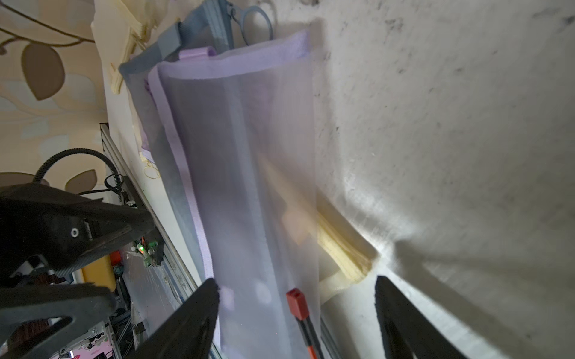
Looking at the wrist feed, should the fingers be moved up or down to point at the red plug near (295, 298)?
down
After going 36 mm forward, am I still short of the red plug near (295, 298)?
no
